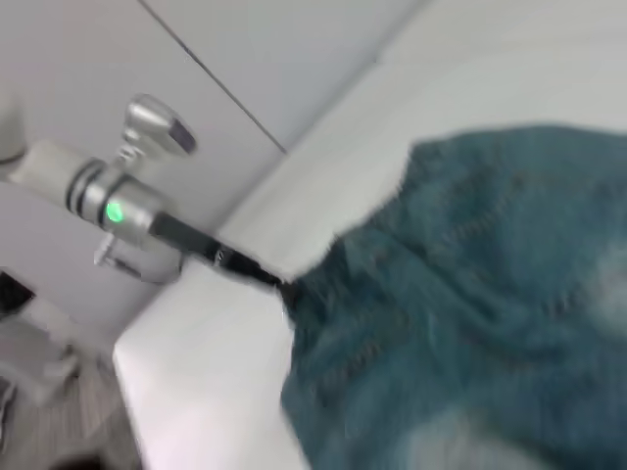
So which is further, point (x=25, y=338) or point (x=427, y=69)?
Point (x=25, y=338)
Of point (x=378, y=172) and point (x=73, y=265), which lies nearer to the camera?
Point (x=378, y=172)
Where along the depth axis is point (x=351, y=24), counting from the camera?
35.6 inches
